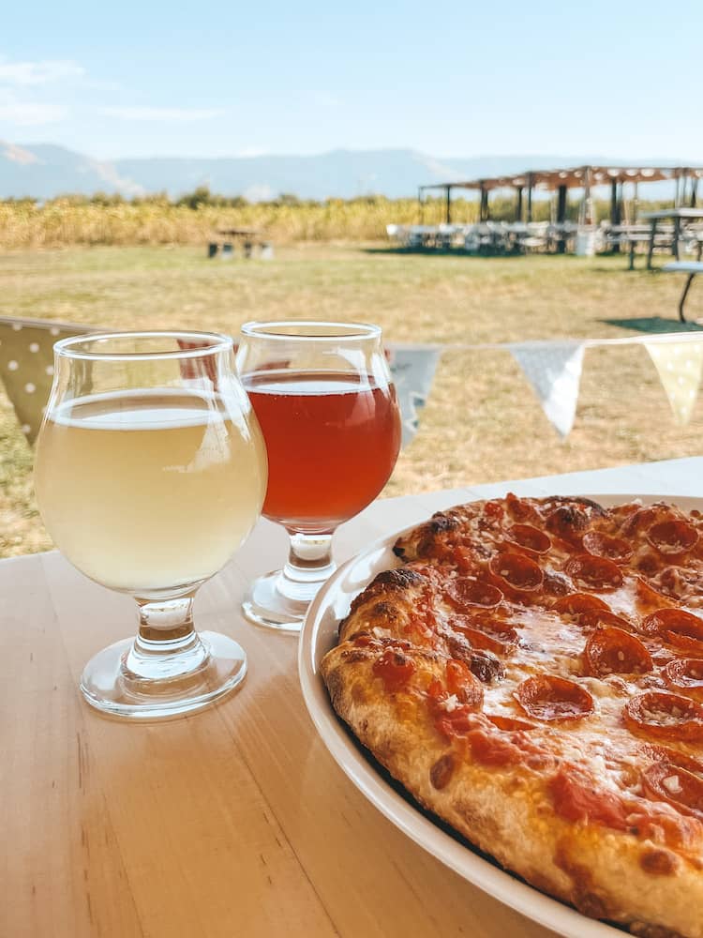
### How long is the beer glass at pixel (153, 501) at its longest point, in inches?
5.0 inches

### Looking at this picture, how long is the glass rim at pixel (168, 354), in inches?
2.4 inches

### How big is the glass foot at pixel (163, 678) along its longest side, in inches?
2.3 inches

### Ignore everything else; how wide is the beer glass at pixel (153, 501), in inches?
2.9 inches

### Work out how long the pepperoni slice at pixel (553, 698) is. I need it in inches.
1.0 inches

### Can you tell how far the pepperoni slice at pixel (553, 698) is from the camera, in inches?
15.4 inches

